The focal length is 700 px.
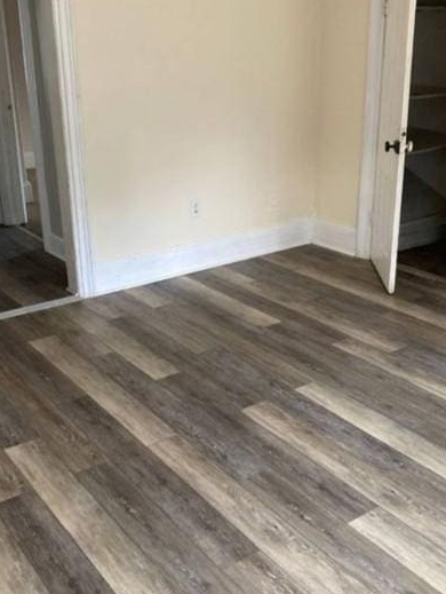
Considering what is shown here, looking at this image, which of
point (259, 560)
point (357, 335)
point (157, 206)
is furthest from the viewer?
point (157, 206)

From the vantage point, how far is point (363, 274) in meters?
4.89

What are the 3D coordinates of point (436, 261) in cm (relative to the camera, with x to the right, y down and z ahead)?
(155, -26, 513)

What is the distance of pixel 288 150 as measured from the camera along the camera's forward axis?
5234 mm

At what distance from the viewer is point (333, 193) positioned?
17.6 ft

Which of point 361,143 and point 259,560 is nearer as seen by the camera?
point 259,560

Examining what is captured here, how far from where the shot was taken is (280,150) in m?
5.19

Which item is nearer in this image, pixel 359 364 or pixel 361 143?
pixel 359 364

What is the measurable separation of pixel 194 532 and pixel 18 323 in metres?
2.12

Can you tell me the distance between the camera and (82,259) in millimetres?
4391

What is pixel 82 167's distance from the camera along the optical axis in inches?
167

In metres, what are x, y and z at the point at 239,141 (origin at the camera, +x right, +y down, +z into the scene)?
(0.12, -1.09, 4.93)

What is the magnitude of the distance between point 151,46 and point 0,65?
2061mm

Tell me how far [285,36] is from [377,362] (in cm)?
259

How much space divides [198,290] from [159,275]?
13.3 inches

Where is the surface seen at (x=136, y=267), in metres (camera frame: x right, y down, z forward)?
(-0.57, -0.20, 4.66)

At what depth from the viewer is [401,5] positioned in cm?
421

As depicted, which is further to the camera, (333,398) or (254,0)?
(254,0)

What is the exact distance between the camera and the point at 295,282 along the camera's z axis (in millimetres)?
4759

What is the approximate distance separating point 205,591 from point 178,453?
75 centimetres

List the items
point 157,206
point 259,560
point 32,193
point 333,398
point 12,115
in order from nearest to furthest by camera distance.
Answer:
point 259,560 < point 333,398 < point 157,206 < point 12,115 < point 32,193

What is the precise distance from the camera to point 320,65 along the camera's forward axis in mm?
5191

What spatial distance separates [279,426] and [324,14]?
334cm
